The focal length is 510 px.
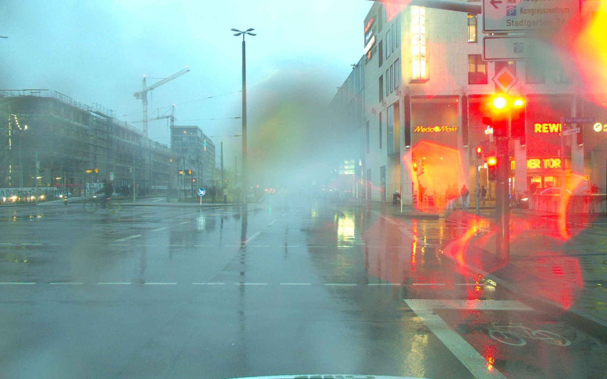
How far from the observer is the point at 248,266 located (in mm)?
9774

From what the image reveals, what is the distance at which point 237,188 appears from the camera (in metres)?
44.3

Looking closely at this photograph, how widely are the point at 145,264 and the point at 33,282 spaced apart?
2150 mm

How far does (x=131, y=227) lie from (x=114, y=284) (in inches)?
842

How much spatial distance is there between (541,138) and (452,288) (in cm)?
4579

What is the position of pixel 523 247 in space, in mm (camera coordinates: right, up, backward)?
(5233, -1414, -12453)

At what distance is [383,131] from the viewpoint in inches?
2083

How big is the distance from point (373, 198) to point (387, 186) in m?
5.17

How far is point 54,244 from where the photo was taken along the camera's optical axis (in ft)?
41.6

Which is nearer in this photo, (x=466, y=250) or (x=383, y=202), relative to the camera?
(x=466, y=250)

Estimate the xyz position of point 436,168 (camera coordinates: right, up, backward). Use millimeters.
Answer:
(12910, 1735, -51437)

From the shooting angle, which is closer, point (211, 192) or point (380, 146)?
point (211, 192)

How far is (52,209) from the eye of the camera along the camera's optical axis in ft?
133

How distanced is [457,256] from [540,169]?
4477 cm

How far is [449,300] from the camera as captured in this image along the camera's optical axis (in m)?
6.89

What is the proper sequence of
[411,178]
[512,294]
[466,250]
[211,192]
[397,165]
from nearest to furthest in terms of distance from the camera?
[512,294], [466,250], [211,192], [411,178], [397,165]

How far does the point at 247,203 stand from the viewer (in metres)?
45.4

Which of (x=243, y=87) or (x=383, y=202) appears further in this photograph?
(x=383, y=202)

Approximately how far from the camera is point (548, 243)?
508 inches

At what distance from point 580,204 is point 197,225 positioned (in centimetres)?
2619

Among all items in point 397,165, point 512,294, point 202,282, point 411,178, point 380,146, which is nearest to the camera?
point 512,294

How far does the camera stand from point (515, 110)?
45679 mm

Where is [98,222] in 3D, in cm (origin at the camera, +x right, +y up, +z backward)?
(-1121, -185, -2731)
